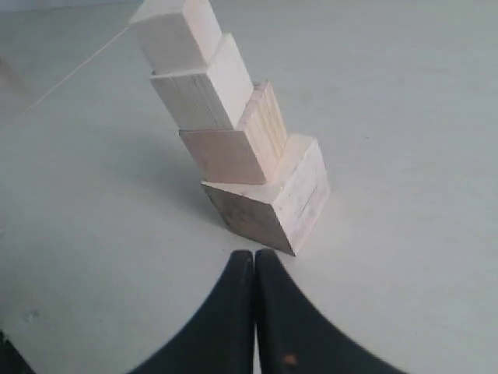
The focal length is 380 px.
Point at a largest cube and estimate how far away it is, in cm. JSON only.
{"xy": [275, 213], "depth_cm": 30.5}
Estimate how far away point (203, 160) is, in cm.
31.9
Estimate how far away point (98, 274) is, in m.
0.418
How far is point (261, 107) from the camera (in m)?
0.290
